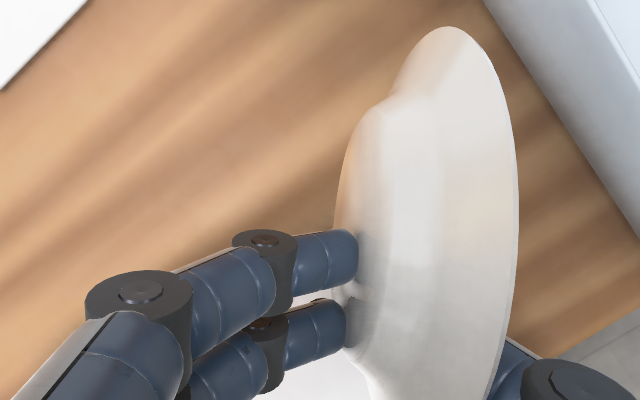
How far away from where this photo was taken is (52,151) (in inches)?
10.47

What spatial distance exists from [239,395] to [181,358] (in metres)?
0.030

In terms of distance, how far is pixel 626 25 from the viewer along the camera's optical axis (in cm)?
24.3

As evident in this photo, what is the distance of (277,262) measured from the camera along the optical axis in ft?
0.314

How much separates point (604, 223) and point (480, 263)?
266 mm

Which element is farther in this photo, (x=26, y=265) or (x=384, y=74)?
(x=26, y=265)

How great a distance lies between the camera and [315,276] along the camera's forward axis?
0.341ft

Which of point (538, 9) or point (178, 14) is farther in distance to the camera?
point (178, 14)

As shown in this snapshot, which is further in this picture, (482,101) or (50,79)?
(50,79)

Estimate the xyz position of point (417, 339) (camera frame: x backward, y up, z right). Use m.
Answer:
(-0.090, -0.030, 0.021)

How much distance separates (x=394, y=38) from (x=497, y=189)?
197 millimetres

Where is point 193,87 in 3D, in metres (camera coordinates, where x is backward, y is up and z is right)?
(-0.255, 0.068, -0.077)

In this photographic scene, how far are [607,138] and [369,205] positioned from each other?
7.28 inches

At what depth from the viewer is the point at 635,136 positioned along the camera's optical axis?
0.645 feet

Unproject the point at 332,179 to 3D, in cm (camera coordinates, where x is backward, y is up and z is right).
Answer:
(-27.3, 1.3, 0.8)

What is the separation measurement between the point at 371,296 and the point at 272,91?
0.187 metres

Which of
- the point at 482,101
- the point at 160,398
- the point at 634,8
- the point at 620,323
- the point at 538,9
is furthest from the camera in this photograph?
the point at 620,323

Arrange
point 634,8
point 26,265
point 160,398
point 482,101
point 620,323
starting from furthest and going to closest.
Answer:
point 620,323, point 26,265, point 634,8, point 482,101, point 160,398

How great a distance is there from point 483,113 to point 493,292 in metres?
0.034

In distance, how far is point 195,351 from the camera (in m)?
0.078

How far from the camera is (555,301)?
303 mm

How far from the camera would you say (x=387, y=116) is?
107 millimetres

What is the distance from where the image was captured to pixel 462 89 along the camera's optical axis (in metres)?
0.089
